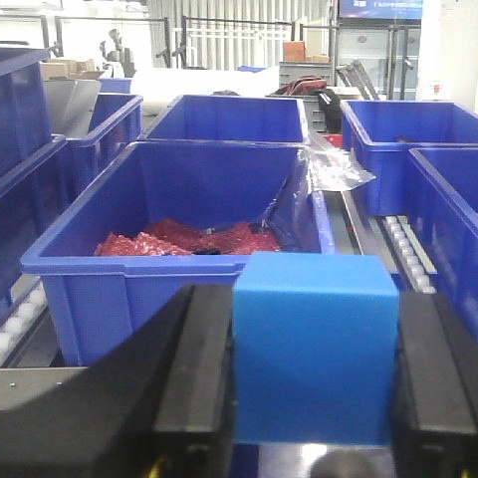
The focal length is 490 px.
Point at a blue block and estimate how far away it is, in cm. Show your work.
Pixel: (316, 358)
Edge pixels: (313, 442), (316, 253)
Size in pixels = √((316 - 313)² + (442 - 253)²) = 189 px
Physical size ≈ 4.2 cm
Depth = focal length · physical size / size in pixels = 490 · 4.2 / 189 = 10.9 cm
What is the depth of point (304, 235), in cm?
76.8
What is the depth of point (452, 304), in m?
0.780
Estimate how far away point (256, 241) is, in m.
0.776
